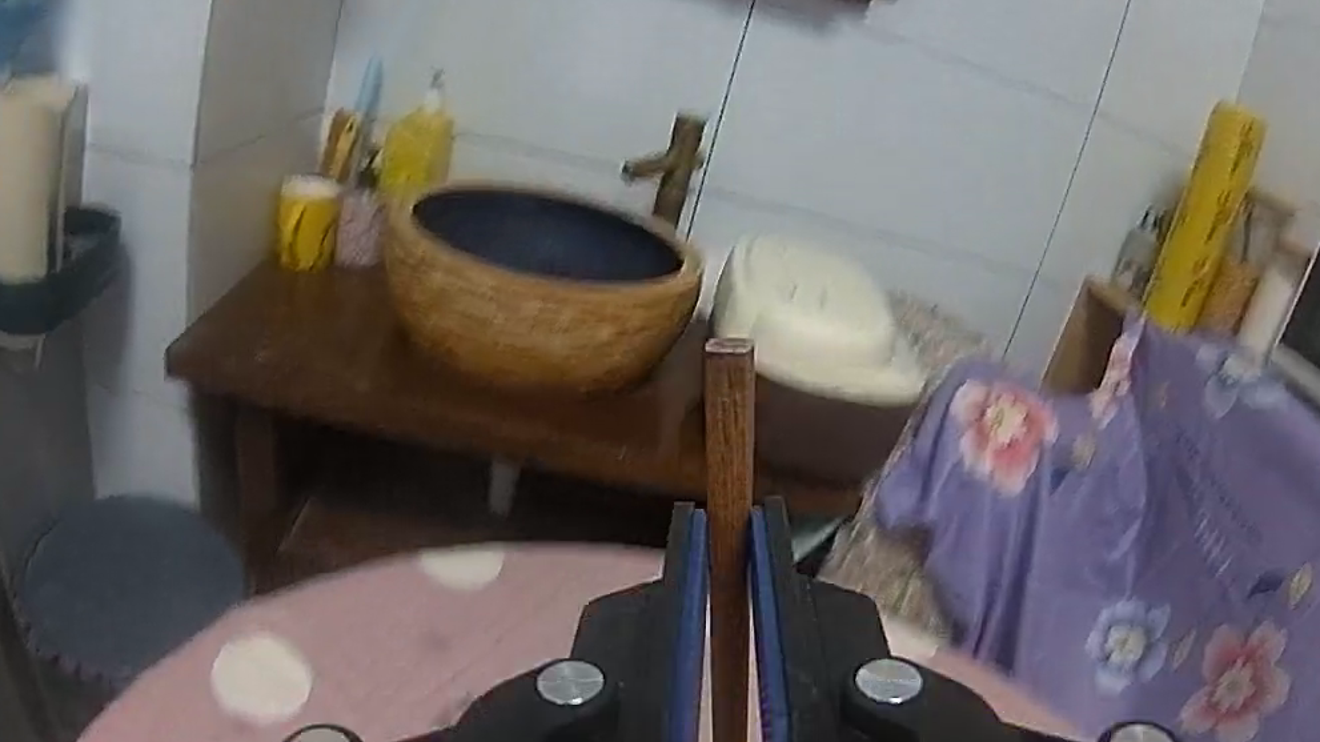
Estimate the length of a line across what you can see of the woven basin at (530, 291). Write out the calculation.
True size ≈ 34.2 cm
Edge pixels: (386, 260), (688, 321)
Apparent size = √((688 - 386)² + (321 - 260)²) = 308 px
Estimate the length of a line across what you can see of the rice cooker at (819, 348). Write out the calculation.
True size ≈ 31.4 cm
Edge pixels: (779, 235), (866, 479)
Apparent size = √((866 - 779)² + (479 - 235)²) = 259 px
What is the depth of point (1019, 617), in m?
0.862
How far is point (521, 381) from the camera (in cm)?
85.1
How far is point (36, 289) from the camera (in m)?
0.550
